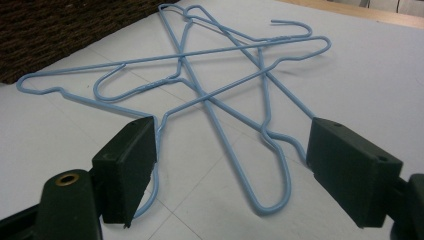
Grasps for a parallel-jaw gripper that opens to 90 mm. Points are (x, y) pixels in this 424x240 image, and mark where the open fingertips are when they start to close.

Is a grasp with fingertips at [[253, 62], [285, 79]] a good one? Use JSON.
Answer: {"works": true}

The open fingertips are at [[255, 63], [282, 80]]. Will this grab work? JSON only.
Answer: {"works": true}

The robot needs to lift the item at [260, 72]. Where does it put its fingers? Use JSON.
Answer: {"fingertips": [[253, 64], [283, 80]]}

